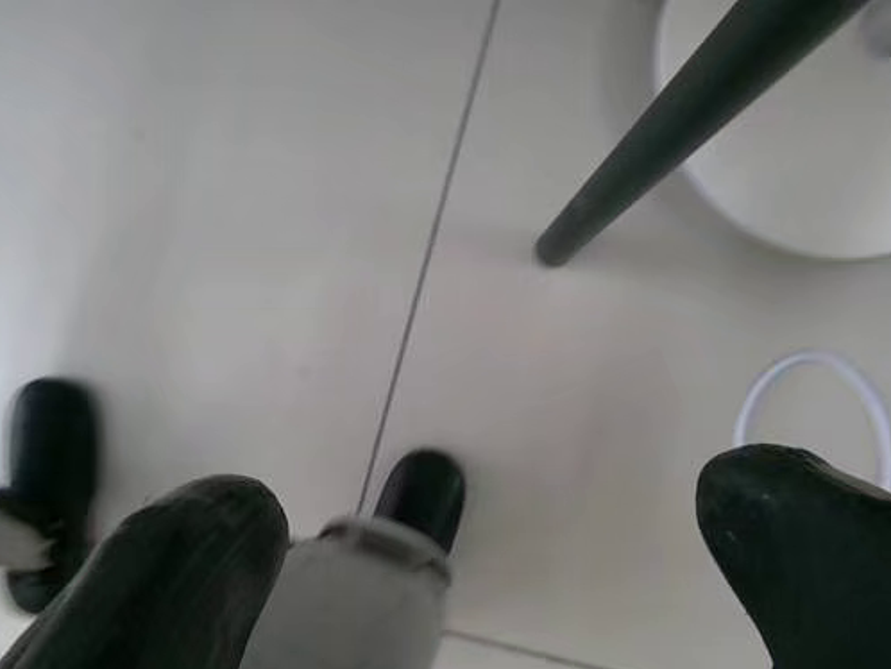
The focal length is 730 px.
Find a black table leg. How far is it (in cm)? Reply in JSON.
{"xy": [704, 106], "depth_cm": 23.6}
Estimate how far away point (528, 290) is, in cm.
60.4
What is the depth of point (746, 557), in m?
0.090
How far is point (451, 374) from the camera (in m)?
0.601
